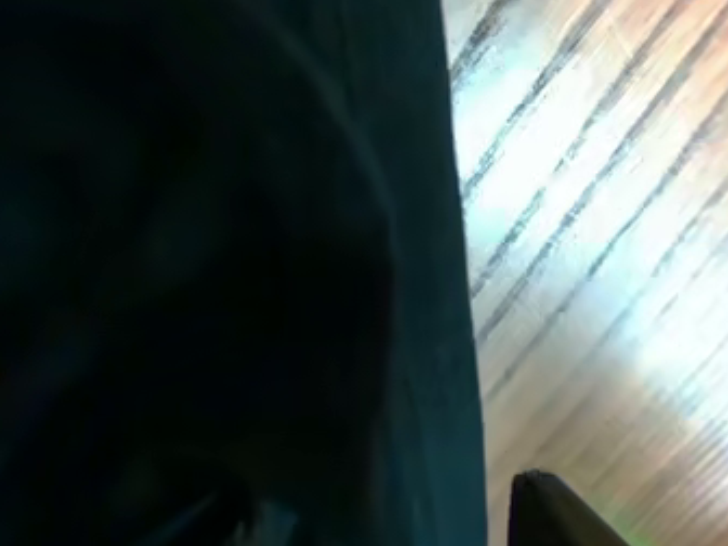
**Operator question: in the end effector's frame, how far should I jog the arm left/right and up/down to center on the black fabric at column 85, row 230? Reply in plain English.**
To line the gripper up with the black fabric at column 85, row 230 in its own frame, it should move 40 mm left and 35 mm up.

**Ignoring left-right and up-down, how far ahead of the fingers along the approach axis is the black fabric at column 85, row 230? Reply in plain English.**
Ignoring sideways offset, the black fabric at column 85, row 230 is ahead of the fingertips along the gripper's axis by 12 mm.

